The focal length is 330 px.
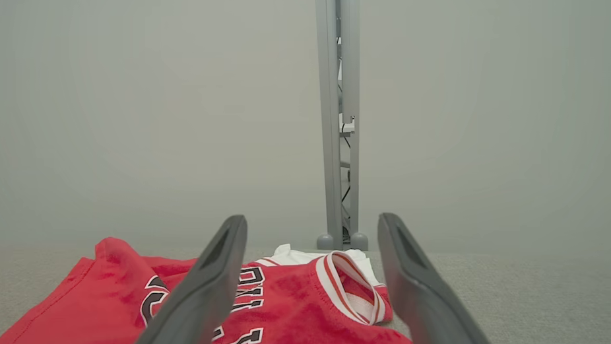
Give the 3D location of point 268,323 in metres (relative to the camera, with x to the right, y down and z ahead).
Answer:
(-0.029, 0.117, 0.243)

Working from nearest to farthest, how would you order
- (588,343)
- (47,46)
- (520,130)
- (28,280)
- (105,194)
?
(588,343), (28,280), (520,130), (47,46), (105,194)

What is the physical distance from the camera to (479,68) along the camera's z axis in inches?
22.54

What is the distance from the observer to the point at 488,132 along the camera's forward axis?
0.600 meters

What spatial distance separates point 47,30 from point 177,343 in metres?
0.825

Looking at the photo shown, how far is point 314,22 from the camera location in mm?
591

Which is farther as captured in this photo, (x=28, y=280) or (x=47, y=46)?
(x=47, y=46)

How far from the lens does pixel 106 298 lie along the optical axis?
0.327 metres

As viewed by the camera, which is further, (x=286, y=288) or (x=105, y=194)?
(x=105, y=194)

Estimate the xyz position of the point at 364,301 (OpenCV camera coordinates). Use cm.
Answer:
(5.1, 11.3, 27.6)

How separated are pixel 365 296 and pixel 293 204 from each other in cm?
42.7

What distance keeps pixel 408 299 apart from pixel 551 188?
69.1 centimetres

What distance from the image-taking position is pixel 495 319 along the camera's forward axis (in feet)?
0.921

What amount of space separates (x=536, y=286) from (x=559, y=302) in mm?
29

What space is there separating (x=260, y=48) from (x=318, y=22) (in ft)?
0.373

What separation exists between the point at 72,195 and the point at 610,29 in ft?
3.612

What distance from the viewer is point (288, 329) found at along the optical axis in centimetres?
23.1

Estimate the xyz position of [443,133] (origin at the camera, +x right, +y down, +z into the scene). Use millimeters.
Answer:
(256, -72, 614)

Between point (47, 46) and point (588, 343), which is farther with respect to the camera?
point (47, 46)

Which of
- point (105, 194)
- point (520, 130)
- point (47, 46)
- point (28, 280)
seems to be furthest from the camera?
point (105, 194)

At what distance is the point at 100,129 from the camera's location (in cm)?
70.1

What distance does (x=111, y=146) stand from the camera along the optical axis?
71.0 cm

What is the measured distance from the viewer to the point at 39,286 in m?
0.364
